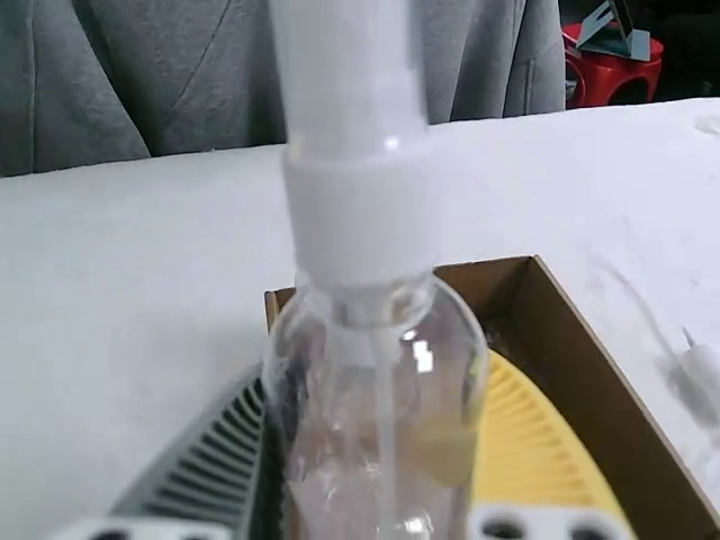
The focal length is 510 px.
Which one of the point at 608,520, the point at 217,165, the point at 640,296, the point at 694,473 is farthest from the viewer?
the point at 217,165

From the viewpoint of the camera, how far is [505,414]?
0.433ft

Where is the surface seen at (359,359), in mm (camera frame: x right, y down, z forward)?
(-2, 22, 123)

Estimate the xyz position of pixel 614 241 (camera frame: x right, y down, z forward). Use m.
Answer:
(0.175, -0.019, 0.360)

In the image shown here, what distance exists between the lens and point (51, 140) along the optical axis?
0.438 meters

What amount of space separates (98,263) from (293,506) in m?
0.275

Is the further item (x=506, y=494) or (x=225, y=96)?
(x=225, y=96)

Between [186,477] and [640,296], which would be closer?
[186,477]

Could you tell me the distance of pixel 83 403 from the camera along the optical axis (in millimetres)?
271

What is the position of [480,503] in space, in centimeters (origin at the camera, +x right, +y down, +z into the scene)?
(2.4, 4.9, 10.7)

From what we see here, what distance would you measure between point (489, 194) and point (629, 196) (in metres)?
0.107

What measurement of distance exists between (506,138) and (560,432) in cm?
37.4

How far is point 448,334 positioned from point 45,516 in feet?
0.710

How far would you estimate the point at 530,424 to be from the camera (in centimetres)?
12.8

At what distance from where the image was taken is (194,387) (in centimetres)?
27.8

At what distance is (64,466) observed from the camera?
0.247 meters

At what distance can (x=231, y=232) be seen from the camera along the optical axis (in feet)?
1.212

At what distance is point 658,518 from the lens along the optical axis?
22.1cm

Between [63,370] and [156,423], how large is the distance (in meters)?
0.069

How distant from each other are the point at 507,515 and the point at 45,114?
1.546 ft

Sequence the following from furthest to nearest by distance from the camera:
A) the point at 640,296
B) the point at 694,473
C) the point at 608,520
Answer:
the point at 640,296 → the point at 694,473 → the point at 608,520

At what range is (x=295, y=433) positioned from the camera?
0.133 meters
